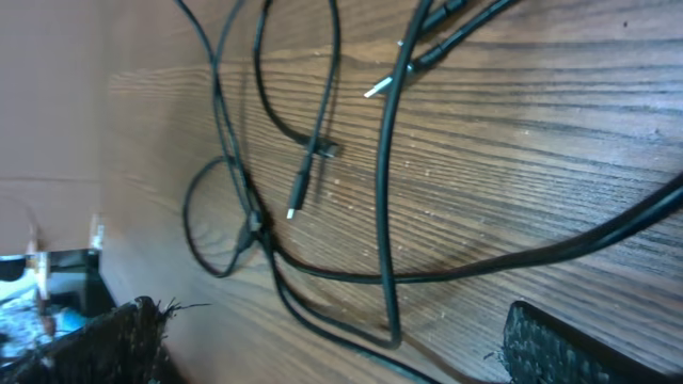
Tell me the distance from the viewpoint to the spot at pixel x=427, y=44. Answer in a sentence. Relative to the camera, the spot at pixel x=427, y=44 sits at a depth of 6.8 inches.
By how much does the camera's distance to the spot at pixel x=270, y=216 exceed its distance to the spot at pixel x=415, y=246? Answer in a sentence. The depth of the spot at pixel x=270, y=216 exceeds that of the spot at pixel x=415, y=246 by 3.7 inches.
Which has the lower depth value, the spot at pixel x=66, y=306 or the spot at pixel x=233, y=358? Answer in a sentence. In this photo, of the spot at pixel x=66, y=306 and the spot at pixel x=233, y=358, the one closer to the camera is the spot at pixel x=233, y=358.
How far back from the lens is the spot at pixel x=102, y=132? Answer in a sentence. The spot at pixel x=102, y=132 is at a depth of 28.5 inches.
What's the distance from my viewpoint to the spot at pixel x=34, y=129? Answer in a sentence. Looking through the camera, the spot at pixel x=34, y=129 is about 25.8 inches away.
